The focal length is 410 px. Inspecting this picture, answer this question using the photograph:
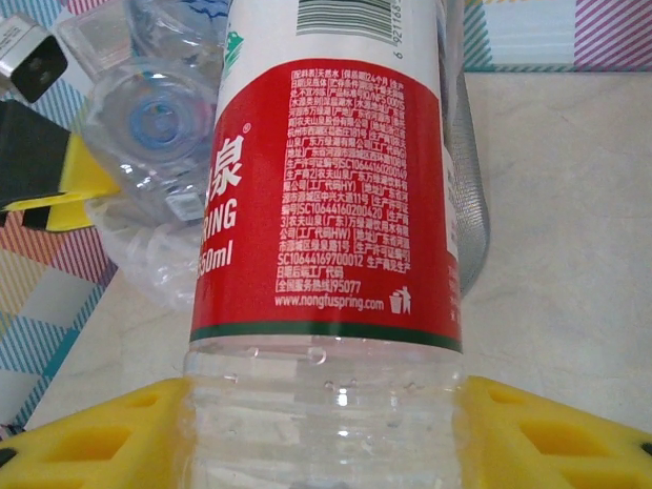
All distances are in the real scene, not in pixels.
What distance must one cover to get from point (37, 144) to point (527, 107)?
458 mm

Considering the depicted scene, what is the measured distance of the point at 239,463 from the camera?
6.8 cm

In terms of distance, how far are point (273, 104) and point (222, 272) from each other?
0.110ft

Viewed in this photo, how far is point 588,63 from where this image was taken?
0.45 metres

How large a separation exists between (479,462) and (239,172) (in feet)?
0.23

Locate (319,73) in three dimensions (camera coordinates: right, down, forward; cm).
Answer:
(-0.1, -3.3, 8.0)

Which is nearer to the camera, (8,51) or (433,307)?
(433,307)

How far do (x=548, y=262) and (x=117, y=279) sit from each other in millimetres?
628

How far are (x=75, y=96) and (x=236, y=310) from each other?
0.71 m

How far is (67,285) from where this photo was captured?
0.68 m

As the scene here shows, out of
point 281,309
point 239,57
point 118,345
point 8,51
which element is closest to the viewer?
point 281,309

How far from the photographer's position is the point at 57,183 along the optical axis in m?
0.22

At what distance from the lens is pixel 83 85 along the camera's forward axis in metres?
0.63

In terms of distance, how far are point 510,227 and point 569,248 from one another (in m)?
0.06

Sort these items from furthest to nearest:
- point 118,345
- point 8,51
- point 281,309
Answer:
1. point 118,345
2. point 8,51
3. point 281,309

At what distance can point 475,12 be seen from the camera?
1.492 ft

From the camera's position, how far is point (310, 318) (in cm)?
6.6

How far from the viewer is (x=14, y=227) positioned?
603 millimetres

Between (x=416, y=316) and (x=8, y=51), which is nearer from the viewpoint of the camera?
(x=416, y=316)

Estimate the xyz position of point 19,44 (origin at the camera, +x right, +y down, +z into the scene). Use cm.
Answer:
(-19.0, -12.4, 25.0)

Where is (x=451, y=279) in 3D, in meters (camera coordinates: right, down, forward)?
(0.025, 0.007, 0.083)

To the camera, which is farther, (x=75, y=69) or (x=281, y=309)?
(x=75, y=69)

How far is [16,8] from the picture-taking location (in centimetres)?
54.6
